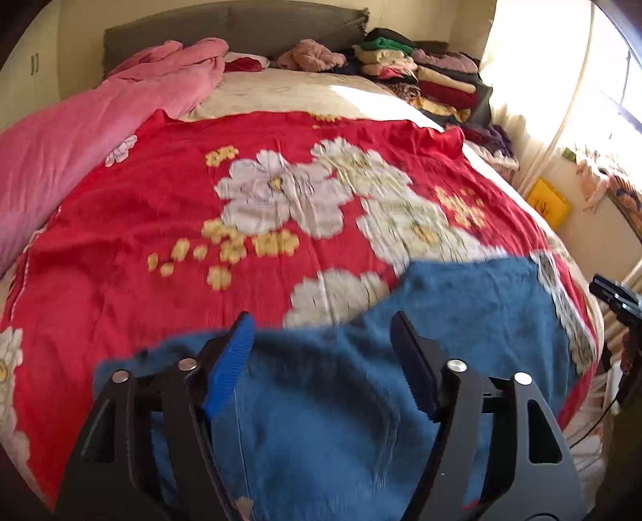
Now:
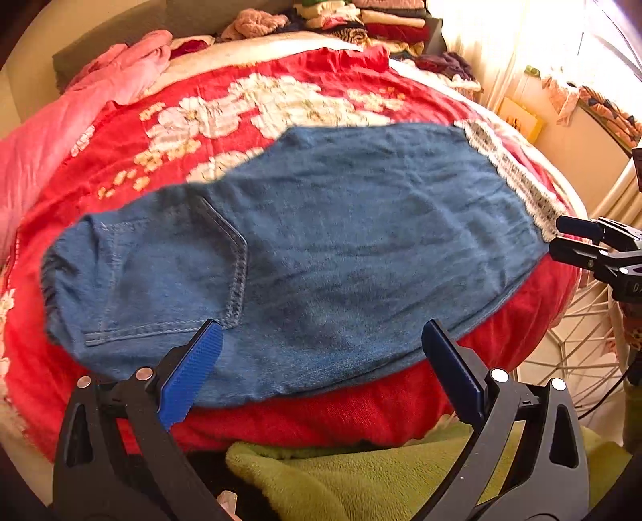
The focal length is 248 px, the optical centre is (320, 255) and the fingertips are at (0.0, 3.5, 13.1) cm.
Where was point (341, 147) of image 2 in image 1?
[461, 298]
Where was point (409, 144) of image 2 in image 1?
[506, 294]
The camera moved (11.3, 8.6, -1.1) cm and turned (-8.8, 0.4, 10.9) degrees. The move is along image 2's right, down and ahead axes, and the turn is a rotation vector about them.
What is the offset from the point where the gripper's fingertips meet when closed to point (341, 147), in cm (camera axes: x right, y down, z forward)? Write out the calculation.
Same point in image 1: (461, 298)
Lens distortion: too large to triangulate
Depth ≈ 21.1 cm
Right of the camera ≈ 1.9 cm
Down from the camera ≈ -10.0 cm
Offset = (right, down, depth) - fingertips = (1.9, -10.0, 21.1) - (0.0, 3.5, 13.1) = (1.9, -13.5, 8.0) cm
Between the fingers? no
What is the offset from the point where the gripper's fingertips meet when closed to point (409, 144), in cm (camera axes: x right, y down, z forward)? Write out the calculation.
Same point in image 1: (506, 294)
Lens distortion: too large to triangulate
Depth ≈ 22.6 cm
Right of the camera ≈ 9.2 cm
Down from the camera ≈ -11.5 cm
Offset = (right, down, depth) - fingertips = (9.2, -11.5, 22.6) - (0.0, 3.5, 13.1) = (9.2, -15.0, 9.5) cm
Between the fingers? no
